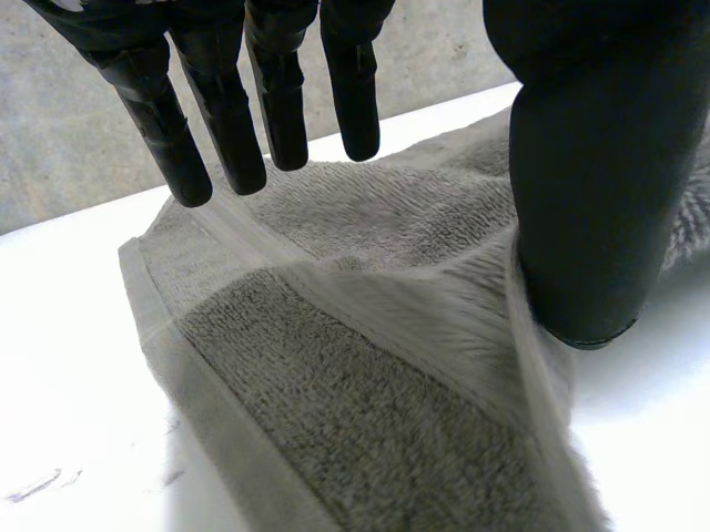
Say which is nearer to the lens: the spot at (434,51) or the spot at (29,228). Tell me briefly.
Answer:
The spot at (29,228), I think.
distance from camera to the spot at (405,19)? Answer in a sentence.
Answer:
Its depth is about 67.3 centimetres.
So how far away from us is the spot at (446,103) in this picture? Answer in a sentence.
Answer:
The depth is 72.8 centimetres.
